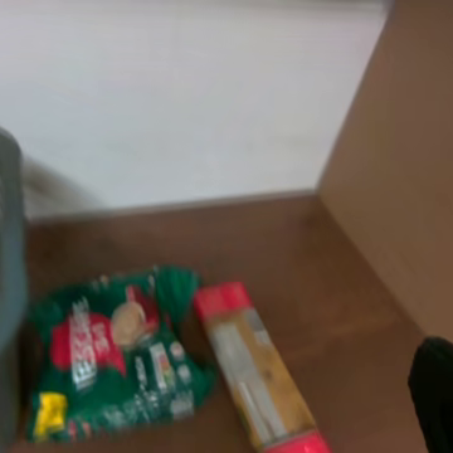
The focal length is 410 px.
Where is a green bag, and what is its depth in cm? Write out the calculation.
Position in the image: (122, 379)
Endpoints: (100, 280), (124, 428)
Apparent size = √((124 − 100)² + (428 − 280)²) = 150 px
Real size ≈ 18.0 cm
Depth = focal length × real size ÷ apparent size = 410 × 18.0 ÷ 150 = 49.2 cm
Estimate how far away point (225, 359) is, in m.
0.54
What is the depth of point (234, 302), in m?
0.61
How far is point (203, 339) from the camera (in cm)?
58.9
